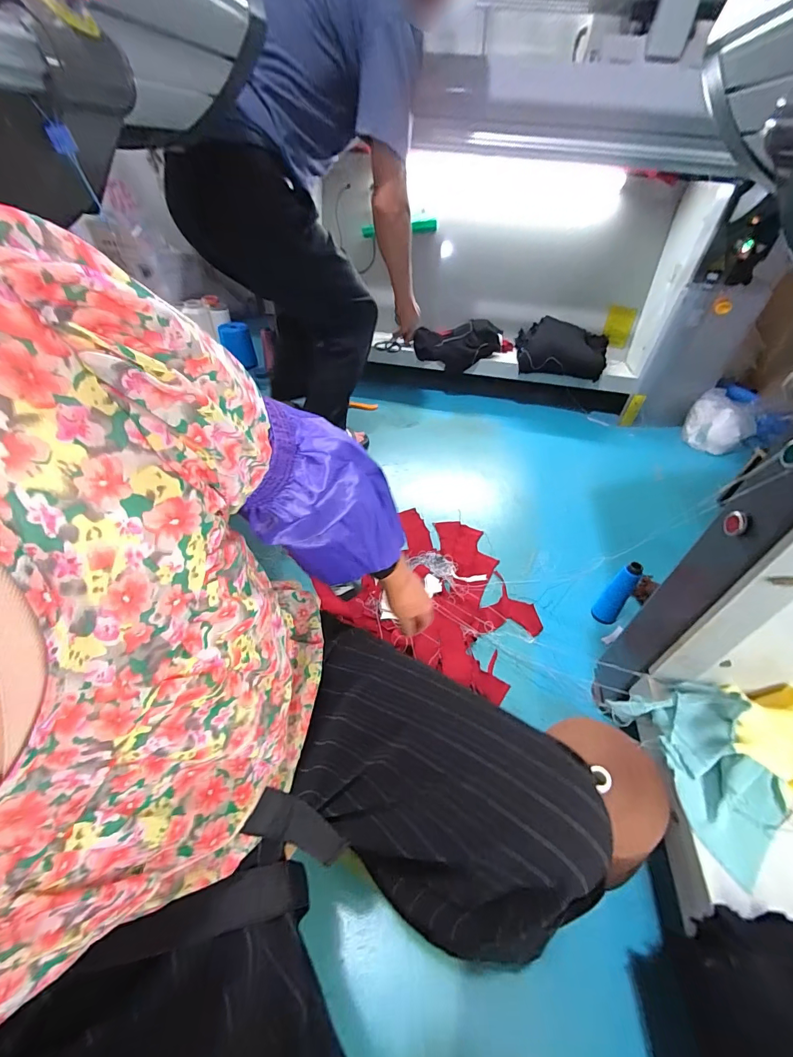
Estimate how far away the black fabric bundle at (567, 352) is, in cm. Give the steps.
Edge pixels: (515, 342), (606, 353)
Real size ~ 37.5 cm
Size in the image = sqrt((606 - 515)**2 + (353 - 342)**2) = 92 px
Focal length ~ 400 px
Depth = focal length * real size / size in the image = 400 * 37.5 / 92 = 163.0 cm
